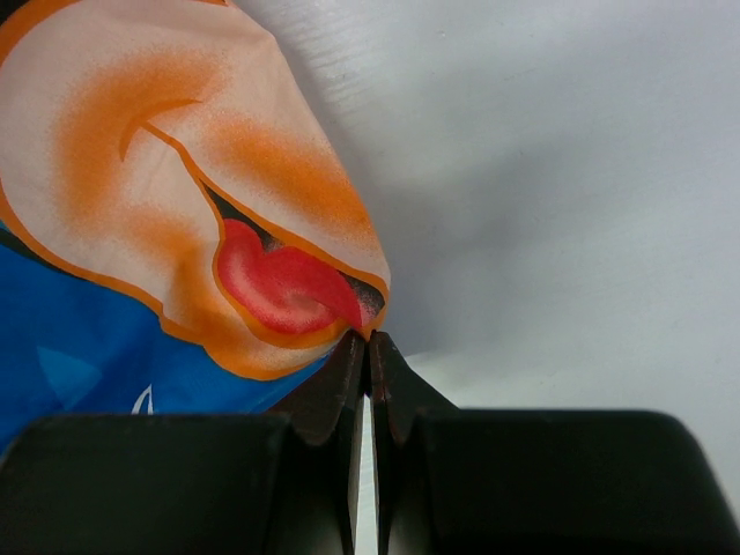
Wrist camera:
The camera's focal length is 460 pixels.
Input: Report the depth value at the spot at 429,515. (Unit: millimeters) Answer in a sentence.
Output: The camera sees the spot at 429,515 at a depth of 30 mm.
Input: Which of these two is further from the camera: the spot at 19,241, the spot at 31,47? Answer in a sentence.
Output: Comparing how far the spot at 19,241 and the spot at 31,47 are from the camera, the farther is the spot at 19,241.
Input: The spot at 72,140 is how far from the camera? (Unit: millimeters) Answer in a sentence.
Output: The camera is separated from the spot at 72,140 by 159 mm.
Input: If you measured from the camera, how much farther would the spot at 576,306 be than the spot at 454,105? (Unit: millimeters) Answer in a sentence.
Output: The distance from the camera to the spot at 576,306 exceeds that to the spot at 454,105 by 29 mm.
Input: What distance separates the spot at 576,306 from the spot at 454,105? (Unit: millimeters) Answer in a sentence.
Output: The straight-line distance between the spot at 576,306 and the spot at 454,105 is 103 mm.
Input: Along the viewing direction, how far away is the spot at 592,194? (Unit: millimeters) Answer in a sentence.
Output: The z-distance from the camera to the spot at 592,194 is 185 mm.
